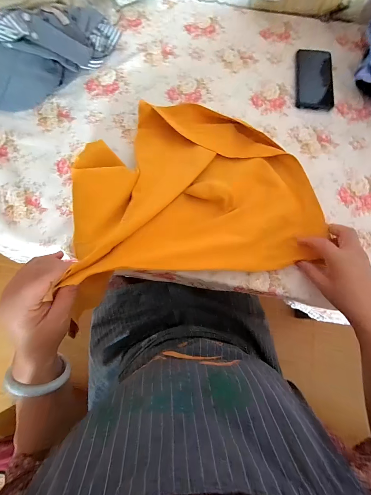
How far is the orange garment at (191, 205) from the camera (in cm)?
36.9
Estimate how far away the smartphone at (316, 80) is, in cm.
49.4
